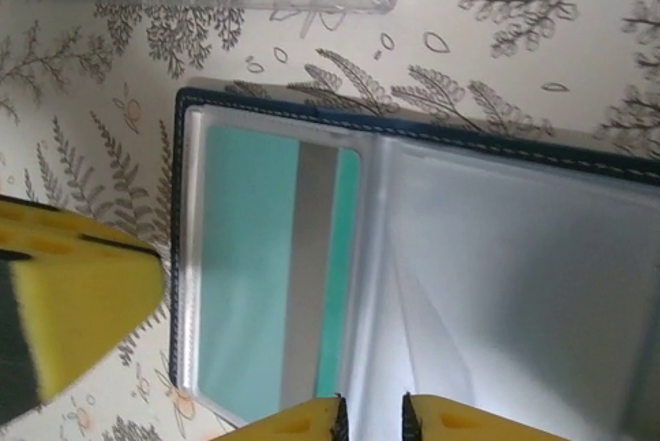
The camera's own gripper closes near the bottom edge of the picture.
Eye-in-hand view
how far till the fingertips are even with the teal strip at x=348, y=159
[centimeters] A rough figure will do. The teal strip at x=348, y=159 is 5 centimeters ahead.
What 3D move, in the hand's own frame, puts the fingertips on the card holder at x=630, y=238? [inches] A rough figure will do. In the tool frame, the offset from the fingertips to the card holder at x=630, y=238 is 2 inches right, 1 inch up and 1 inch forward.
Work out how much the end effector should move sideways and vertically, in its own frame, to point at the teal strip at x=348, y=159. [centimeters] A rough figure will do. The sideways and vertical offset from the gripper's axis to the teal strip at x=348, y=159 is 1 centimeter left and 3 centimeters up.
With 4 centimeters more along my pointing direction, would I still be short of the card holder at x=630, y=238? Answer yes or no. No.
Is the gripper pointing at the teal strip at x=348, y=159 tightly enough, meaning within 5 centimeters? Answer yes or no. Yes.
